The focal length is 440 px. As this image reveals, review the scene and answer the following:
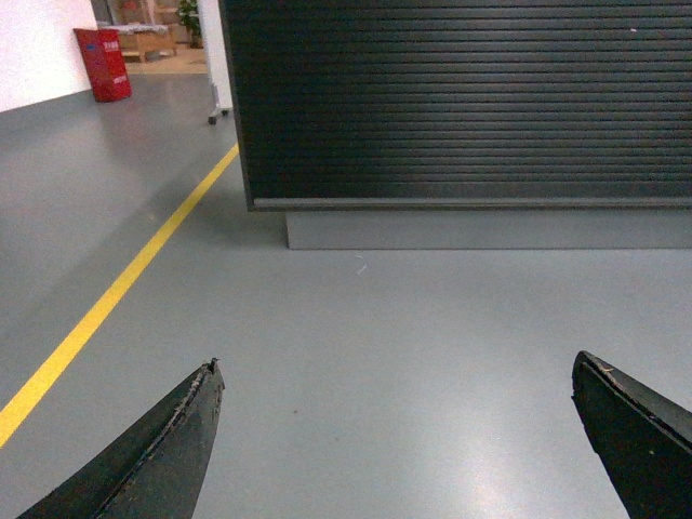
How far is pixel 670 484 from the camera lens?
7.2 cm

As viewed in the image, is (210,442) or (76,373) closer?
(210,442)

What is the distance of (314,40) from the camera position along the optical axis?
39.32 inches

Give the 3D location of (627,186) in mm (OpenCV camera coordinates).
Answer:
(724, -221, 1154)

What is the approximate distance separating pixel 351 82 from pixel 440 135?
252mm

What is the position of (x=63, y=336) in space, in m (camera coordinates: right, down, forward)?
(-0.684, 0.158, 1.014)

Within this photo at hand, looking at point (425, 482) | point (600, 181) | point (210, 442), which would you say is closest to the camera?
point (210, 442)

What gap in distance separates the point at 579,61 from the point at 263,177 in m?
0.816

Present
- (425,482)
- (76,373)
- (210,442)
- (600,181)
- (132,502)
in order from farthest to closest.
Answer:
(600,181)
(76,373)
(425,482)
(210,442)
(132,502)

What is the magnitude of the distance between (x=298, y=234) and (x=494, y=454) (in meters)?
0.808

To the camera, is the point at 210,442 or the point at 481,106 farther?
the point at 481,106

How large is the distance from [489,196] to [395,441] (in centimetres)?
70.3

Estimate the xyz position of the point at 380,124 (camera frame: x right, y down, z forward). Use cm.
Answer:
(6.0, -36.0, 108.3)

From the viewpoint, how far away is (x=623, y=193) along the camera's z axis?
3.806ft

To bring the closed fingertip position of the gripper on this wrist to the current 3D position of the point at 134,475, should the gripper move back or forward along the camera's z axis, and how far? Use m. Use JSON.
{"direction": "back", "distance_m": 0.032}

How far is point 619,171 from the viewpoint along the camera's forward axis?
113.7cm

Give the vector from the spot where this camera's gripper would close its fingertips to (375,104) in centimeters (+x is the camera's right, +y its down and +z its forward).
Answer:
(4.0, -42.5, 95.8)

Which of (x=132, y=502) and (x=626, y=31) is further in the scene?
(x=626, y=31)

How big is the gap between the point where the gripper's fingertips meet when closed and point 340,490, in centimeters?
67.8

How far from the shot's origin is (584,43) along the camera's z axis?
3.280 feet

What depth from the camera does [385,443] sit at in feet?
2.482

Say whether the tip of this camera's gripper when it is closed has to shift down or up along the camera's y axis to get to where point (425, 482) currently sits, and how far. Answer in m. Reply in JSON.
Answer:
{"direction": "down", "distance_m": 0.321}

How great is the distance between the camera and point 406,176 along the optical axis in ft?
3.753

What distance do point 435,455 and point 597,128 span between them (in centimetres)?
88.8

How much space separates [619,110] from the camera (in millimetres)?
1066

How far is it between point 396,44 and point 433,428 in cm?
83.7

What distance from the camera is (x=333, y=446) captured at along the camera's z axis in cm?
75.6
